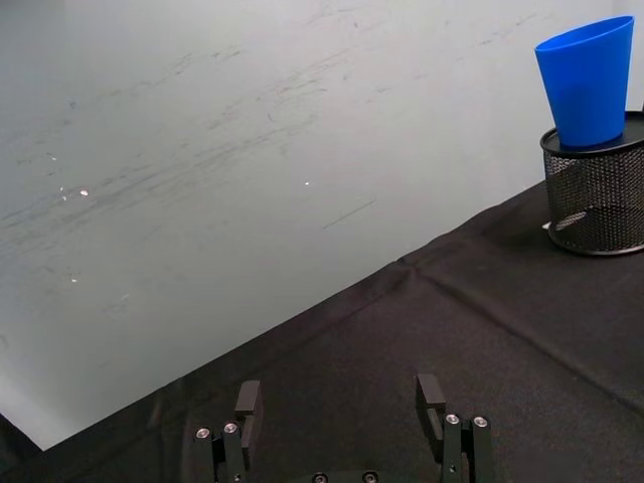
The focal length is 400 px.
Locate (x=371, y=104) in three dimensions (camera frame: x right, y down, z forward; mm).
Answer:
(84, -230, 694)

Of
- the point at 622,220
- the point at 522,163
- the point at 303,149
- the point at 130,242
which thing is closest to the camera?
the point at 622,220

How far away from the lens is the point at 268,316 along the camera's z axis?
0.741m

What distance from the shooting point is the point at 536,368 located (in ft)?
0.850

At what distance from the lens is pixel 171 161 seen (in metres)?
0.609

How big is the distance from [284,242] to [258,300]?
0.118 m

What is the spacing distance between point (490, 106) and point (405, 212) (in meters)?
0.271

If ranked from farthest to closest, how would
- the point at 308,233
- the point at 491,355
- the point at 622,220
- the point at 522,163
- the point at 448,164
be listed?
the point at 522,163, the point at 448,164, the point at 308,233, the point at 622,220, the point at 491,355

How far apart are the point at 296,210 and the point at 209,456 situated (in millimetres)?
585

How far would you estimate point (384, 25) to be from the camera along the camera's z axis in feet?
2.177

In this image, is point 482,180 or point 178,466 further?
point 482,180

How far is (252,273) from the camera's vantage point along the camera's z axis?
70.5cm

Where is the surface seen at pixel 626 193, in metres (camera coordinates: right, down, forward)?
(0.235, -0.032, 0.305)

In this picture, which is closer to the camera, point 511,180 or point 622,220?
point 622,220

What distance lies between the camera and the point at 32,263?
1.906 ft

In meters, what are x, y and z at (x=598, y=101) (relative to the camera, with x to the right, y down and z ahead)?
(0.206, -0.101, 0.294)

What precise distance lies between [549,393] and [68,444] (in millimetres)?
416

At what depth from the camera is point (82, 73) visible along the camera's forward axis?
54.0 cm

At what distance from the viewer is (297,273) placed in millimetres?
736

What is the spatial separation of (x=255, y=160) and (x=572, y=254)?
472 mm

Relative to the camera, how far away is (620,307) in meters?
0.277

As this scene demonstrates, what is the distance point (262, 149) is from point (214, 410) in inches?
16.79

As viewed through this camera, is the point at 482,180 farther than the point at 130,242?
Yes
